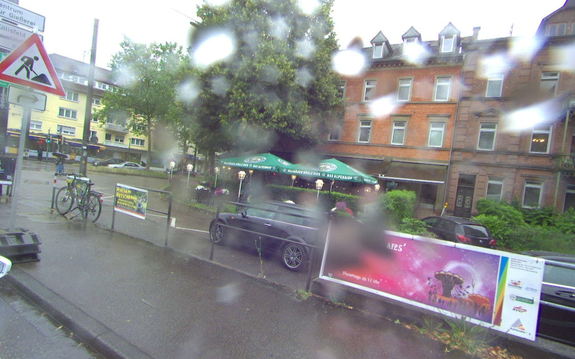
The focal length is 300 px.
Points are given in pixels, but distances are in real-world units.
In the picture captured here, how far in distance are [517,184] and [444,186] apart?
444 centimetres

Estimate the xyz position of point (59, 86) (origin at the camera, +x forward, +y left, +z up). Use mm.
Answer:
(4212, 3268, 1392)

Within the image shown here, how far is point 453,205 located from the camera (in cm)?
2193

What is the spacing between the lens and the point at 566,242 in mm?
15315

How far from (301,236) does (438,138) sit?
20523 mm

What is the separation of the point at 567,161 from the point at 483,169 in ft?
14.7

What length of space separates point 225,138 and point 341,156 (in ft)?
34.5

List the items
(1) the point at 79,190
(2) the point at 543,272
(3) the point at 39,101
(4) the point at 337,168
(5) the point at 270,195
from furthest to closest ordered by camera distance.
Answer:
(5) the point at 270,195
(4) the point at 337,168
(1) the point at 79,190
(3) the point at 39,101
(2) the point at 543,272

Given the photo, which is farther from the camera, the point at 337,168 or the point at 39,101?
the point at 337,168

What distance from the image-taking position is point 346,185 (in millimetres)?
26029

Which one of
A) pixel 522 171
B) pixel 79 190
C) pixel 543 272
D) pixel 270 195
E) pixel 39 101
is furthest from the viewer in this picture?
pixel 522 171

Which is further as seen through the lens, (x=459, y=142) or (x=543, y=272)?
(x=459, y=142)

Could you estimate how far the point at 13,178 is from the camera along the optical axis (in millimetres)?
9792

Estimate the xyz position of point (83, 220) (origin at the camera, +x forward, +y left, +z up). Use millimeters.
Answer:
(7467, 5182, -796)

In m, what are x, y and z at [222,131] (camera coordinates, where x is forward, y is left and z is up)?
(20.84, 4.66, 3.84)

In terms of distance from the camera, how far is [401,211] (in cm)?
1705

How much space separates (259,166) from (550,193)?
1912 cm

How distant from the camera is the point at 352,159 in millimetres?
25565

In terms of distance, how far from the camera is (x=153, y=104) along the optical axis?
3552 cm

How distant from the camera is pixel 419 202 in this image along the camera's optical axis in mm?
23344

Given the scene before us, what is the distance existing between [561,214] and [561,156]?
3692 millimetres

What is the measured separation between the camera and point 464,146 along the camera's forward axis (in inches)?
854

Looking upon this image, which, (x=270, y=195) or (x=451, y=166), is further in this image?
(x=451, y=166)
